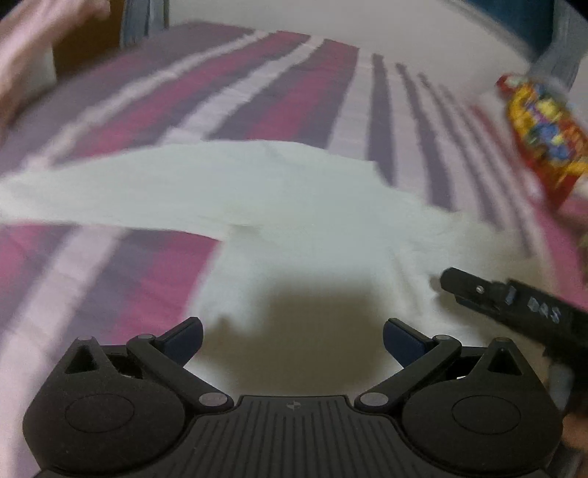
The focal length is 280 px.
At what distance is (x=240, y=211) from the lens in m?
0.27

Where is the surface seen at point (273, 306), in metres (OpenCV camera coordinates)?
(-0.017, 0.040, 0.216)

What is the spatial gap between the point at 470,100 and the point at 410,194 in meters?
1.06

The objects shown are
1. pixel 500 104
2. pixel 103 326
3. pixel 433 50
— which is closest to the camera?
pixel 103 326

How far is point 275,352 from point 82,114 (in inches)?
20.30

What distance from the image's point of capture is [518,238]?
385mm

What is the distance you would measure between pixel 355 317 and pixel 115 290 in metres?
0.21

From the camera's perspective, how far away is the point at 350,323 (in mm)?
223

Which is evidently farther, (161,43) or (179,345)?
(161,43)

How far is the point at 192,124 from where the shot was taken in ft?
1.18

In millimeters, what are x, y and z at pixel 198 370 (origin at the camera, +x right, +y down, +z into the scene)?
(-68, 81, 174)

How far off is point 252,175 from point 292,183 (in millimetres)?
47

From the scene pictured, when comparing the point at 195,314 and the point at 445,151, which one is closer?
the point at 195,314

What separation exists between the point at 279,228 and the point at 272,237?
0.01m

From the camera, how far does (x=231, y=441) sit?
0.05 metres

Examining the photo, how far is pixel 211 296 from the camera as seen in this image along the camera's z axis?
0.21 m

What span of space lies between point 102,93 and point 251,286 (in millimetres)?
536

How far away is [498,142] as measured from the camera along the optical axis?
701mm

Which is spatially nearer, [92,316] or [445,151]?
[92,316]

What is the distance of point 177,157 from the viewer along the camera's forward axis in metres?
0.31

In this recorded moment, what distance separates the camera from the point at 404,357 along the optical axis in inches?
4.38

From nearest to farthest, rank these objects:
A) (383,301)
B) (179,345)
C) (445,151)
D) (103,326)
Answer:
(179,345) → (103,326) → (383,301) → (445,151)

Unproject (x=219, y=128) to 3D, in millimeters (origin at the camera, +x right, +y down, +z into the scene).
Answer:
(-110, -185, 360)
